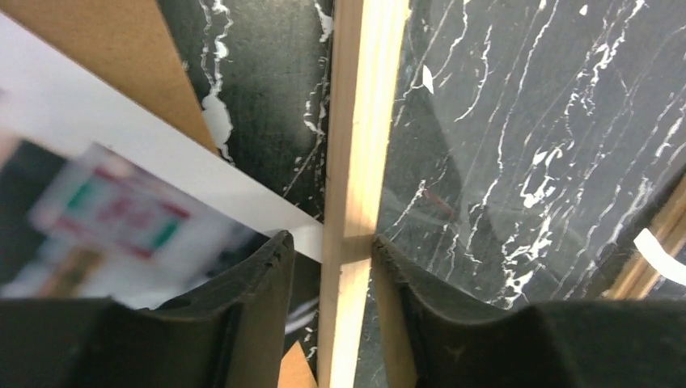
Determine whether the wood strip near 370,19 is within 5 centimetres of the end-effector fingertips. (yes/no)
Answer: No
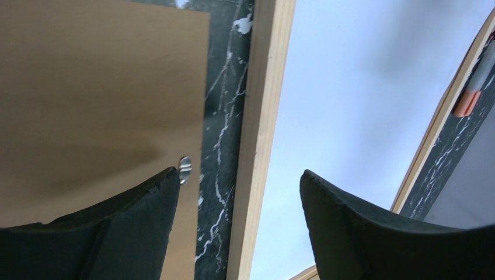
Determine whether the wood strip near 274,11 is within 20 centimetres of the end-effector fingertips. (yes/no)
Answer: Yes
